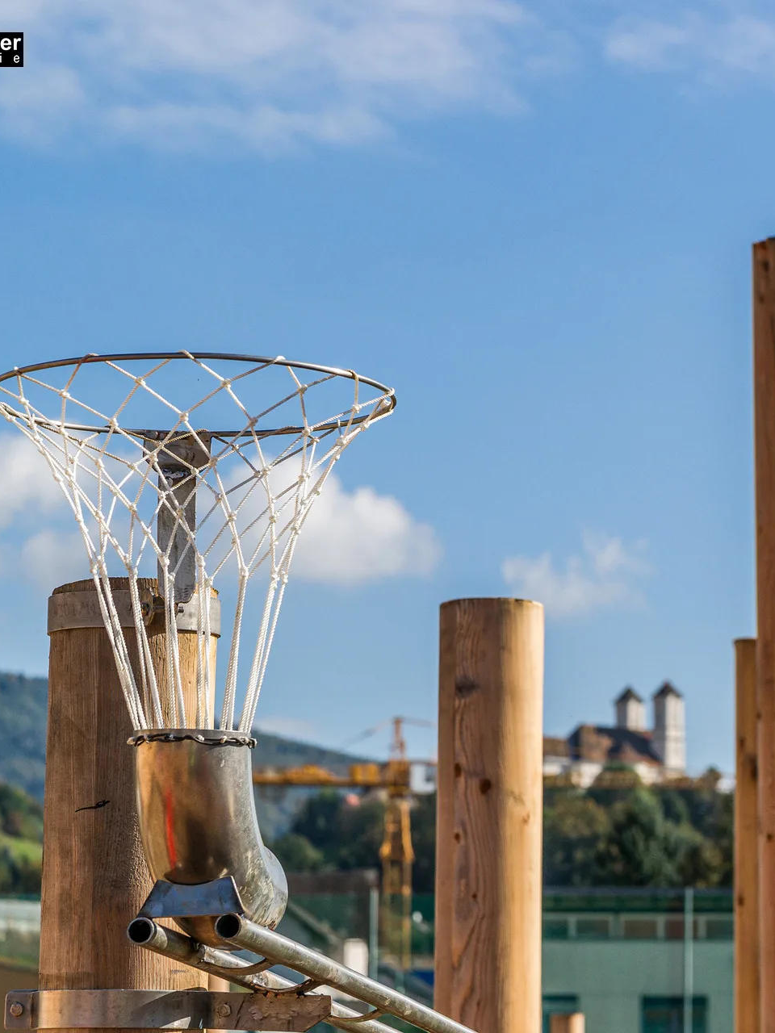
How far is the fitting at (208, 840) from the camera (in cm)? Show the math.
Edge pixels: (208, 729), (208, 916)
Actual span ≈ 21.5 cm
Apparent span = 916 - 729 = 187 px
Focal length ≈ 3230 px
Distance from the camera = focal length * actual span / apparent span = 3230 * 21.5 / 187 = 371.4 cm
